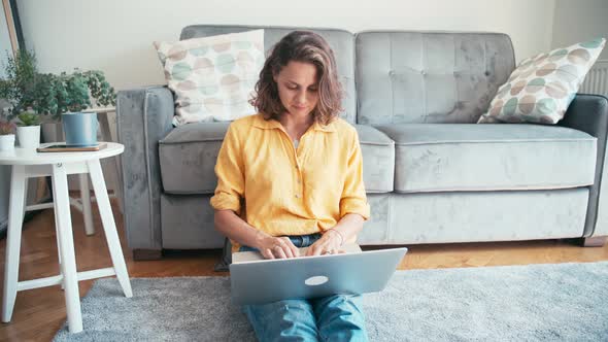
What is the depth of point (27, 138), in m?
1.14
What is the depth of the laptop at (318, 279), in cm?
80.7
